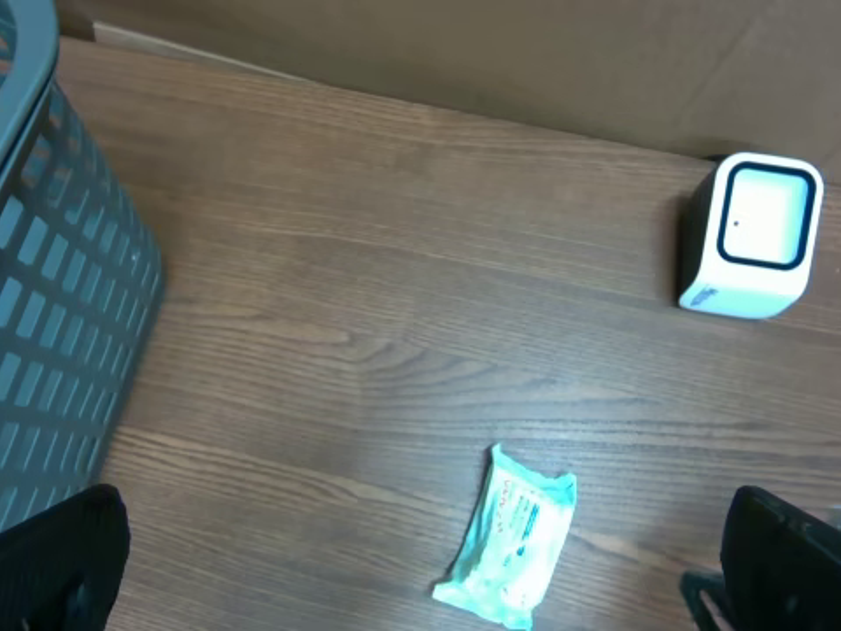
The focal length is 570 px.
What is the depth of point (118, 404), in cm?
46.9
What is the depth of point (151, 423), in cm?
49.0
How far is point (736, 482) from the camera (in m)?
0.48
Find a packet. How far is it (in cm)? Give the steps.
Location: (496, 581)
Edge pixels: (472, 524), (557, 557)
Apparent size = √((557 − 472)² + (557 − 524)²) = 91 px
Actual size ≈ 6.9 cm
Depth = focal length × actual size / apparent size = 570 × 6.9 / 91 = 43.2 cm
